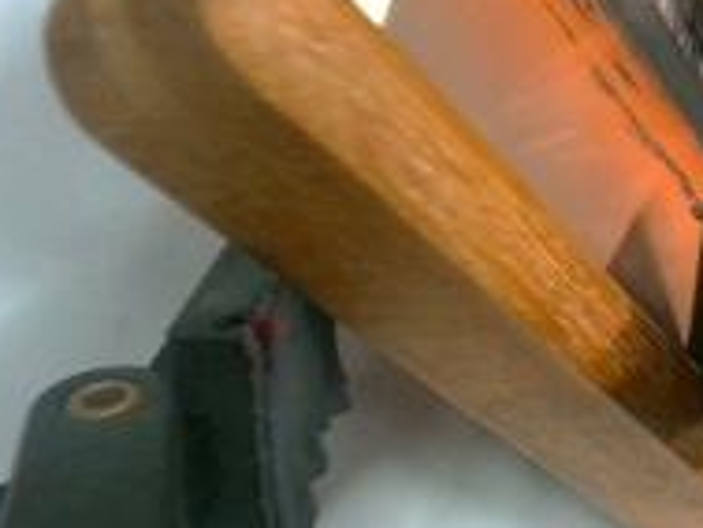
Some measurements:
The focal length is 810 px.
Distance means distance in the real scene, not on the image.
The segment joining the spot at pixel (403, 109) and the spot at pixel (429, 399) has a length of 10 centimetres.
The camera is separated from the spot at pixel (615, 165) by 12 centimetres.
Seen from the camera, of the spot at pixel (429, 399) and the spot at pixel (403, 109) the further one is the spot at pixel (429, 399).
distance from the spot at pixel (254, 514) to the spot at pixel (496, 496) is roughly 8 centimetres
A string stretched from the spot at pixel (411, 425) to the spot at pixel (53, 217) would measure 7 centimetres.
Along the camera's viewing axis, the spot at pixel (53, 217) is 14 centimetres out.
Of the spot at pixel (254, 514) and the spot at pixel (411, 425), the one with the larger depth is the spot at pixel (411, 425).
